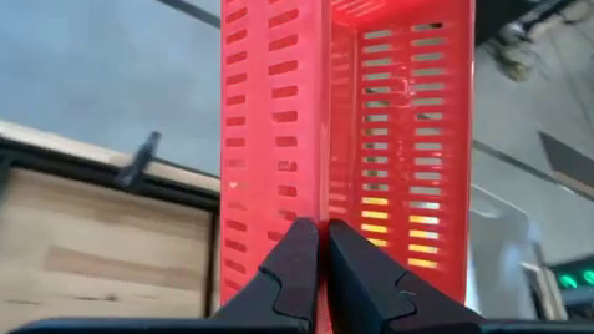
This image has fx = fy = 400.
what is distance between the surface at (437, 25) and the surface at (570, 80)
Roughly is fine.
About 19 feet apart.

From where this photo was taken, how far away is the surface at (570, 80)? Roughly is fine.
It's roughly 16 feet from the lens.

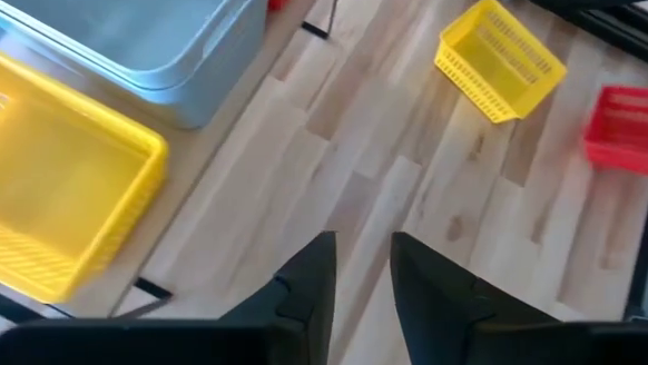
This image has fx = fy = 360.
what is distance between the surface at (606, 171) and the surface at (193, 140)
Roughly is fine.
About 2 feet apart.

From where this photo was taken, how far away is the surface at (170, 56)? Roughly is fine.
It's roughly 1 foot from the lens.

